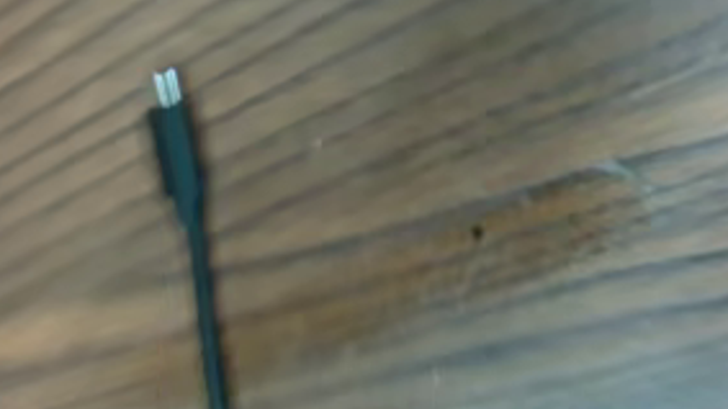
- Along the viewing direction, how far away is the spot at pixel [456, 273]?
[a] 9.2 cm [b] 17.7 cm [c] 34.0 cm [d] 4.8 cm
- [b] 17.7 cm
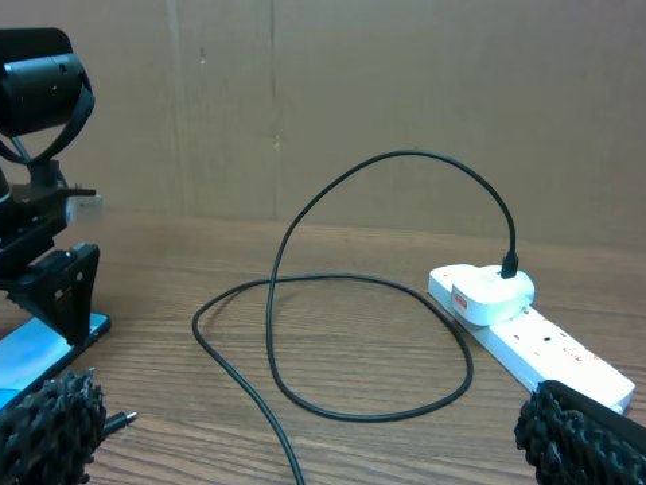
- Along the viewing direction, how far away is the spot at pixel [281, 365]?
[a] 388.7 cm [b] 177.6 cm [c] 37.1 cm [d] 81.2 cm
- [c] 37.1 cm
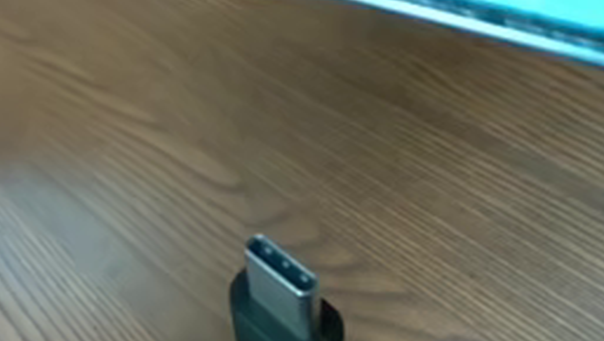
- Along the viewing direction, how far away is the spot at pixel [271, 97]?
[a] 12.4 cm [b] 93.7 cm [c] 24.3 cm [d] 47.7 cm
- [d] 47.7 cm
